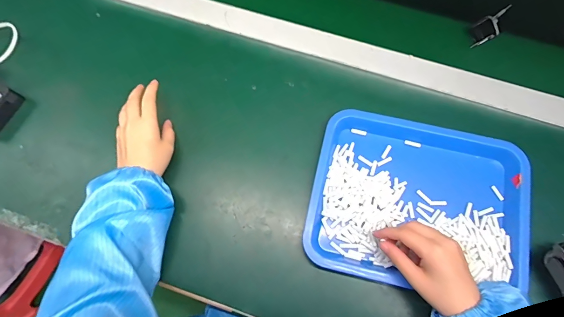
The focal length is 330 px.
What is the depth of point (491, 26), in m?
0.543
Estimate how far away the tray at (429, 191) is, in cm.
46.1
